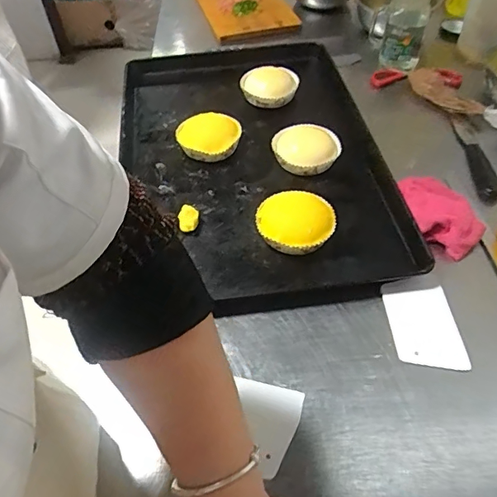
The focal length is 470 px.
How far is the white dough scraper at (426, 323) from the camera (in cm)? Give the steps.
Endpoints: (382, 294), (471, 369)
Actual size ≈ 14.0 cm
Size in the image = √((471 - 382)² + (369 - 294)²) = 116 px
Distance = focal length × actual size / size in the image = 470 × 14.0 / 116 = 56.7 cm
